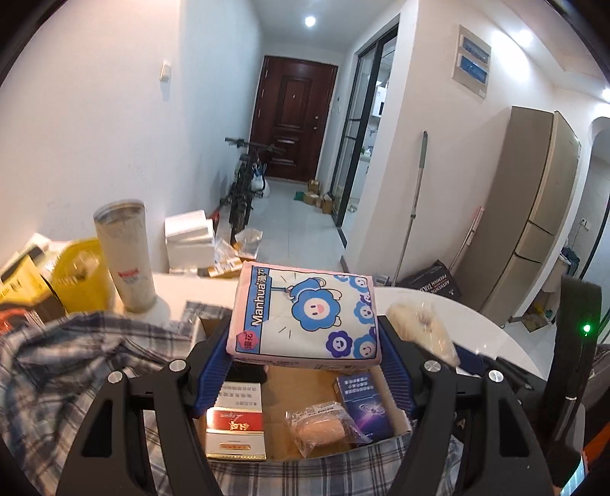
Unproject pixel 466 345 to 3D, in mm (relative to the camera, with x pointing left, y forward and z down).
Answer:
(-336, 376, 183)

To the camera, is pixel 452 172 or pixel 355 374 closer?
pixel 355 374

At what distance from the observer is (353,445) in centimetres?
18.9

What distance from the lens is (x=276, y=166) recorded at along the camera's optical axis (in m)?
3.78

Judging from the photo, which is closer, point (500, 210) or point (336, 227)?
point (500, 210)

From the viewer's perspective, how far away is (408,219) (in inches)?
57.04

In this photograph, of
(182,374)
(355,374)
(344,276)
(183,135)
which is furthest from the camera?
(183,135)

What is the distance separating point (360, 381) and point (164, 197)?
52.69 inches

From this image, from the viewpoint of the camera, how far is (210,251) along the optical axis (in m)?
1.29

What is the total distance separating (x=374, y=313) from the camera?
0.11m

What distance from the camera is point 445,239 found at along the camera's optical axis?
1545 mm

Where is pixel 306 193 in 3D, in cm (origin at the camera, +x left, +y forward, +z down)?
(-2.5, 315.0, -88.1)

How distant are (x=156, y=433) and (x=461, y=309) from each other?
2.102 ft

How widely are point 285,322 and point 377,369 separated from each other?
238 mm

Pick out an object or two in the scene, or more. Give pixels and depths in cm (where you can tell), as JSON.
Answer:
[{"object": "open cardboard box", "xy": [282, 388], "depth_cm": 25.9}, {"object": "plaid shirt", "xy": [57, 366]}, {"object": "tall beige tumbler", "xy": [124, 253], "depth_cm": 25.1}, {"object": "blue-purple carton", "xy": [363, 400], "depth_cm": 24.1}, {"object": "wrapped bun", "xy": [318, 427], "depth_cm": 19.4}]

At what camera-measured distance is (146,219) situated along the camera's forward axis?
3.215ft

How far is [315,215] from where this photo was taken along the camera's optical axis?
2795mm

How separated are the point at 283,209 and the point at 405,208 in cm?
170.1
